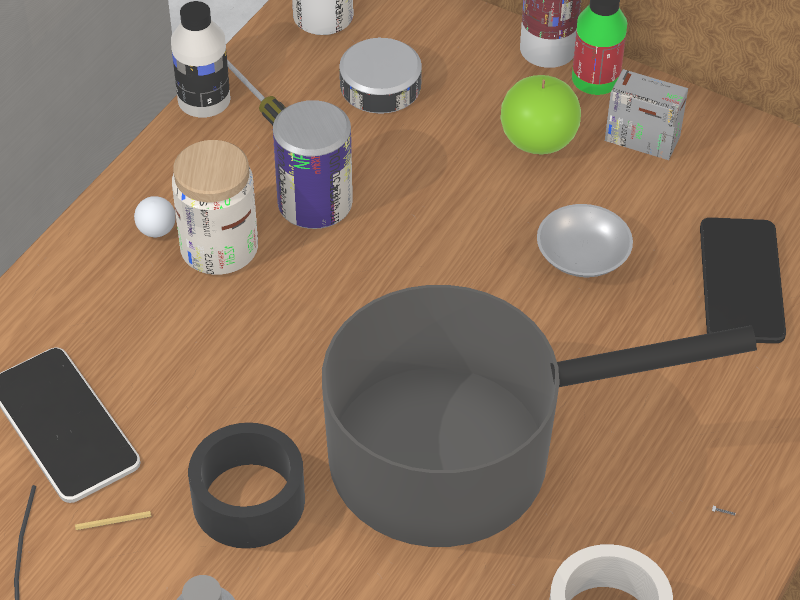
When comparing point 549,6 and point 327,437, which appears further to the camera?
point 549,6

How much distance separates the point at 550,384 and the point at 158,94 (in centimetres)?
102.1

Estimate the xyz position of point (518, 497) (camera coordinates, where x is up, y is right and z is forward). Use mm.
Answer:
(-167, 100, 1592)

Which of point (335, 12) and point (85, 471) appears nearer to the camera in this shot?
point (85, 471)

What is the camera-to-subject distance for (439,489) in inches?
60.37

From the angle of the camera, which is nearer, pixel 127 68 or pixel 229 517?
pixel 229 517

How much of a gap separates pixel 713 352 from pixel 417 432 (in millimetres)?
278

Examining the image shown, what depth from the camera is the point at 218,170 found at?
172.6 centimetres

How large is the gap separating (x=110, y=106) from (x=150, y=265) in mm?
611

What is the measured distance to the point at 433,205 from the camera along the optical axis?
6.099 feet

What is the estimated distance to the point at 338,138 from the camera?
1.763 meters

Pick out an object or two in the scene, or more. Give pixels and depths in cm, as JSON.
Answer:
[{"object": "bottle", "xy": [599, 47], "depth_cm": 191.0}, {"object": "phone", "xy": [742, 277], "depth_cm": 179.0}]

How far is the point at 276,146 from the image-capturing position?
177.4cm

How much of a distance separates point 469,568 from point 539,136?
0.478m

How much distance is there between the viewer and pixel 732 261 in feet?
5.915

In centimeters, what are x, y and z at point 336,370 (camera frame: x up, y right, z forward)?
(-6.1, -5.5, 163.0)

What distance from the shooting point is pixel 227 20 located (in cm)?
331.2

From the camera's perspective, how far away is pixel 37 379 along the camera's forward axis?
170.7 centimetres
